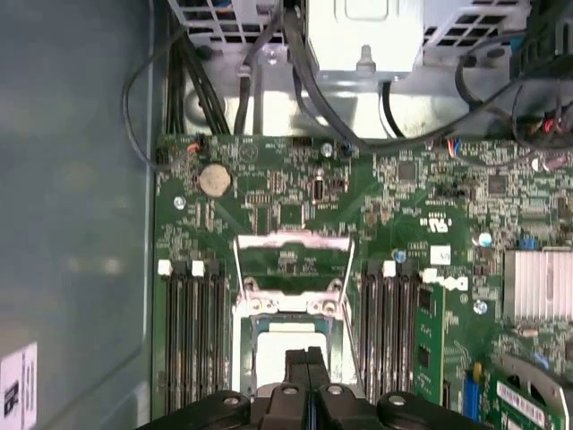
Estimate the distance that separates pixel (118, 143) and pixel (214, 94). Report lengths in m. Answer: Approximately 0.080 m.
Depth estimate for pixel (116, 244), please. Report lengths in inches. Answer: About 7.3 in from the camera.
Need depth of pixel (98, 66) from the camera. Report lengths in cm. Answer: I'd estimate 16.4 cm.
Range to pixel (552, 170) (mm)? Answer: 226 mm from the camera.
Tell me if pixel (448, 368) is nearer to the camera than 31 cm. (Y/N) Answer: Y
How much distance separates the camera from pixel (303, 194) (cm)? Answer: It's about 22.9 cm away.
